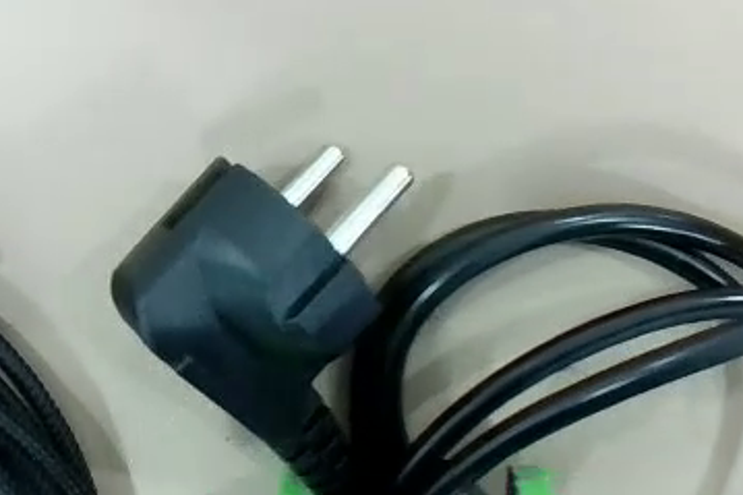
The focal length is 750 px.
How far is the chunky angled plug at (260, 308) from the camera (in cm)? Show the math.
Physical size ≈ 4.0 cm
Edges: (115, 275), (359, 331)
Apparent size = √((359 − 115)² + (331 − 275)²) = 250 px
Distance = focal length × physical size ÷ apparent size = 750 × 4.0 ÷ 250 = 12.0 cm
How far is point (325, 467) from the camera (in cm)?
13.0
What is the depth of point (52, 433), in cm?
13.8
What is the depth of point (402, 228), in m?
0.137
